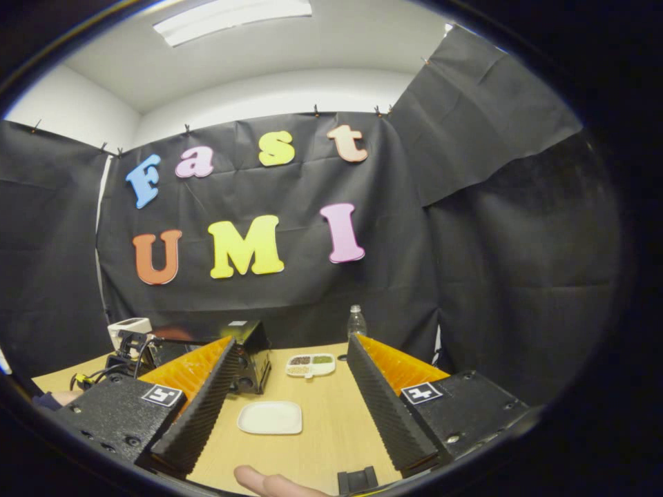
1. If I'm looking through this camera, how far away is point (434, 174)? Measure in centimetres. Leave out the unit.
94.9
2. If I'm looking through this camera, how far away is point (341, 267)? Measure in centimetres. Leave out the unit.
101.5
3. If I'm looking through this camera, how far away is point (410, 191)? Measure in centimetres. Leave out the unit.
112.3
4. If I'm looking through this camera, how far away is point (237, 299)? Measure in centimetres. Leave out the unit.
93.2
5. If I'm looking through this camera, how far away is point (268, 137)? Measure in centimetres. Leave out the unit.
108.0
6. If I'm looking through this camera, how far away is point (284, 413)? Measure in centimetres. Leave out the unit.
37.9
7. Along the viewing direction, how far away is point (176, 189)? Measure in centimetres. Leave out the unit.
93.8
